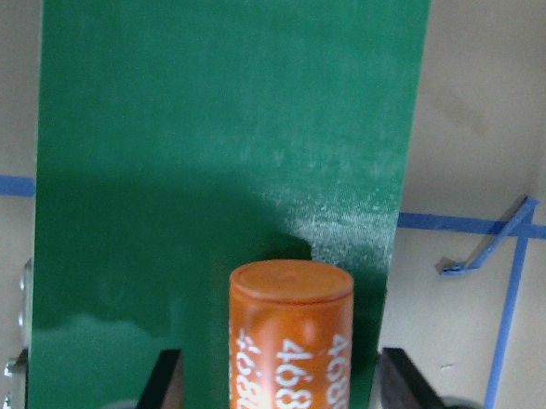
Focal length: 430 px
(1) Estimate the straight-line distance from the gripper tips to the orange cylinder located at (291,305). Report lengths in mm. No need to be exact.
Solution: 31 millimetres
